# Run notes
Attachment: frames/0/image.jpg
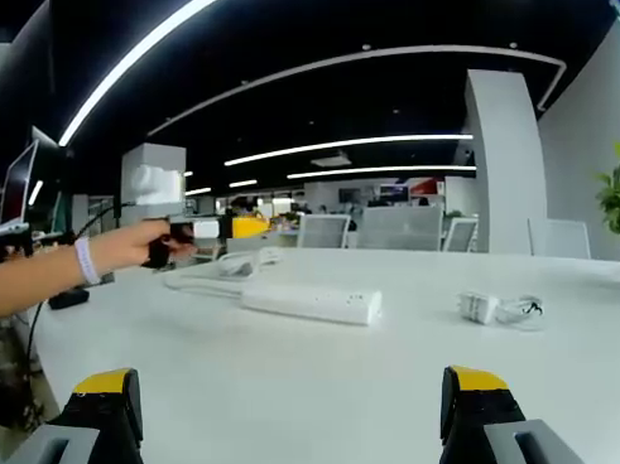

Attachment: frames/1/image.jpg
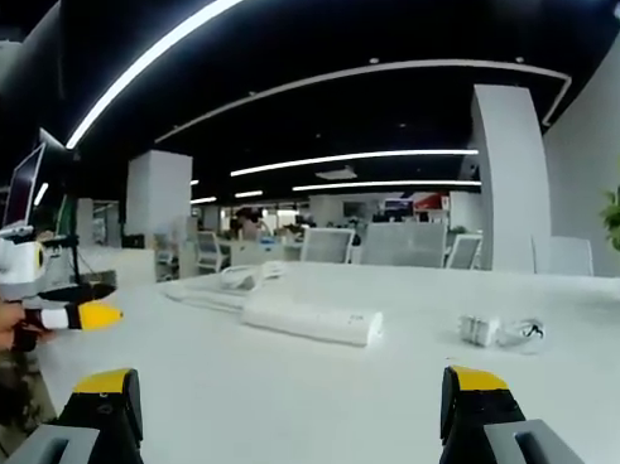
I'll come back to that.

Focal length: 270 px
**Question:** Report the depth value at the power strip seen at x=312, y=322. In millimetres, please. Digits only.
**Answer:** 349

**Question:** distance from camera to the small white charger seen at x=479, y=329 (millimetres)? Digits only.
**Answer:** 281

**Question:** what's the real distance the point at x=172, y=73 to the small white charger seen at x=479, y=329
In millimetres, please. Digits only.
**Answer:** 3461

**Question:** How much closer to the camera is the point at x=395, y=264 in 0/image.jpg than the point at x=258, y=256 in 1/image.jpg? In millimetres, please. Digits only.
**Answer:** 2246

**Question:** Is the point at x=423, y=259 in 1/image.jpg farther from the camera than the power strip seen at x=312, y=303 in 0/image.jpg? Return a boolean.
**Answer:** true

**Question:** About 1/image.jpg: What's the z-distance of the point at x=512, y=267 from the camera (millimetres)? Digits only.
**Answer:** 2088

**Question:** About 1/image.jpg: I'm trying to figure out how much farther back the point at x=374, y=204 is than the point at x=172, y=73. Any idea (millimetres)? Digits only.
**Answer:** 2288

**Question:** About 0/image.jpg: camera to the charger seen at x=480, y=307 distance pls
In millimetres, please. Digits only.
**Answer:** 288

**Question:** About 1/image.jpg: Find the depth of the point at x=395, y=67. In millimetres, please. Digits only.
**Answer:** 2271

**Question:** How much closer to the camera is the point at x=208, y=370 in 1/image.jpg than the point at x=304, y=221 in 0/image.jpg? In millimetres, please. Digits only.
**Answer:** 1781

